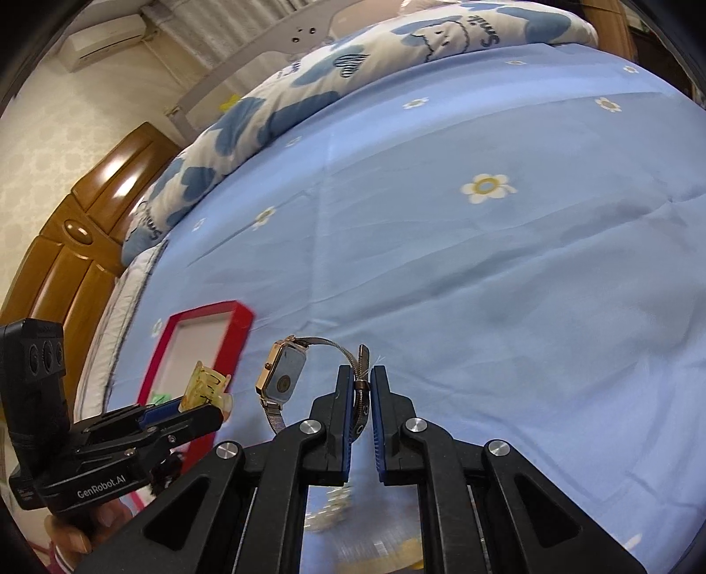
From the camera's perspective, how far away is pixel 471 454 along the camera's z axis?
6.9 cm

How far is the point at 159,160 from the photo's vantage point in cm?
111.1

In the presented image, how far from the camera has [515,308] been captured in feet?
0.503

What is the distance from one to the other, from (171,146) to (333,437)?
190.6 centimetres

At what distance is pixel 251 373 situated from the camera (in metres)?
0.239

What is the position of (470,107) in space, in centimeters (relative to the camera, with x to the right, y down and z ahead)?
(16.8, -29.4, 30.5)

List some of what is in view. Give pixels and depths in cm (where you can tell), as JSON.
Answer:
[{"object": "rose-gold square wristwatch", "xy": [282, 371], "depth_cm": 13.8}, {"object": "wooden headboard", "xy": [74, 247]}]

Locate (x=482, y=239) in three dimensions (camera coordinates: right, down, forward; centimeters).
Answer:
(9.6, -5.0, 19.2)

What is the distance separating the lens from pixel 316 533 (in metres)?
0.129

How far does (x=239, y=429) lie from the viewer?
209mm

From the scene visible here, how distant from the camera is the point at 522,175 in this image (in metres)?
0.201

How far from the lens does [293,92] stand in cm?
56.6

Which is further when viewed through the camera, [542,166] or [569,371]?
[542,166]

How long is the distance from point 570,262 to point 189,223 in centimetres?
87.9

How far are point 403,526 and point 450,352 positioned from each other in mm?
111

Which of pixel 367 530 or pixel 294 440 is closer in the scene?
pixel 294 440

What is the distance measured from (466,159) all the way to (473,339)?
204 mm

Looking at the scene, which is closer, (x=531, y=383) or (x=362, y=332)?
(x=531, y=383)
